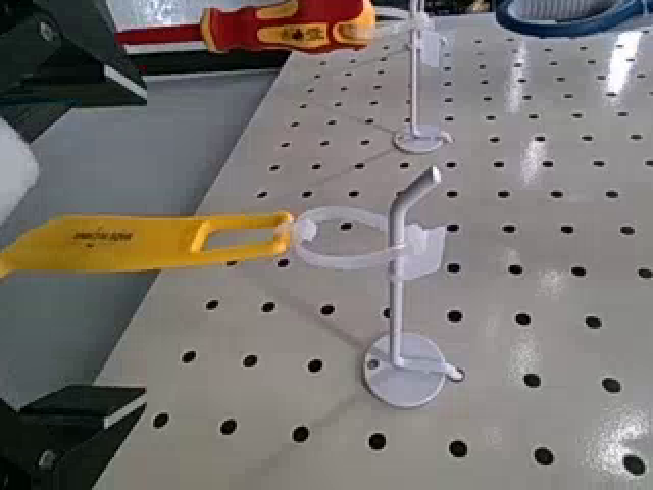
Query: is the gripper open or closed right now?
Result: it's open
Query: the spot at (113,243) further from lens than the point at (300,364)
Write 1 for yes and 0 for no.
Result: 0
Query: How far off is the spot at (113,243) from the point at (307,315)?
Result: About 91 millimetres
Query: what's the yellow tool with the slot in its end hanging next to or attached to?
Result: it's looped by a clear plastic tie onto the nearer metal hook.
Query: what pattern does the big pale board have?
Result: it's covered in rows of small dark round holes.
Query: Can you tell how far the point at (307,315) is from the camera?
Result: About 206 millimetres
